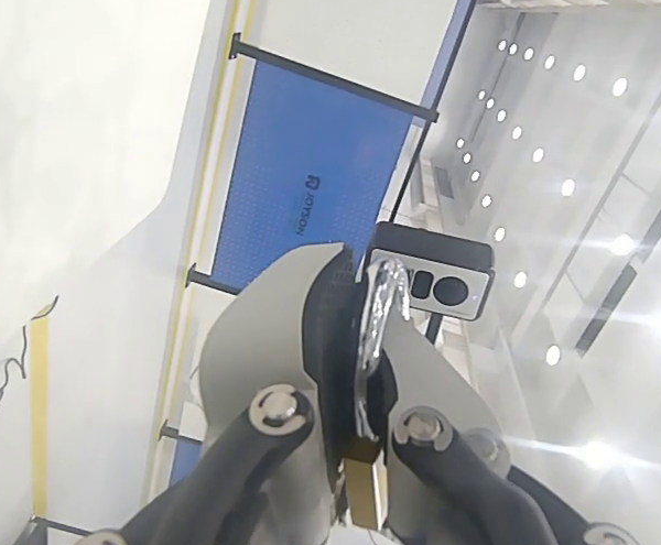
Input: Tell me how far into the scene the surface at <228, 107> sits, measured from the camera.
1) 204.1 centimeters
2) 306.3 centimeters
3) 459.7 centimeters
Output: 2) 306.3 centimeters
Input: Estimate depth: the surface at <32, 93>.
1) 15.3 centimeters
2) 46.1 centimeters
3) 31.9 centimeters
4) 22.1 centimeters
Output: 3) 31.9 centimeters
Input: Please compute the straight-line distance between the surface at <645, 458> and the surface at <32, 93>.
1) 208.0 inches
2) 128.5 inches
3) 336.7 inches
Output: 1) 208.0 inches
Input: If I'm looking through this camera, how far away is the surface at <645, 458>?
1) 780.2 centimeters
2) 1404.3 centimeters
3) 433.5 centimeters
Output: 3) 433.5 centimeters
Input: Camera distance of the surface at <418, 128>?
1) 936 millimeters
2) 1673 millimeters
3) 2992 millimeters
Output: 3) 2992 millimeters
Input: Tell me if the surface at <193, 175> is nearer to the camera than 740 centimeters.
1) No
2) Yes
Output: 2) Yes
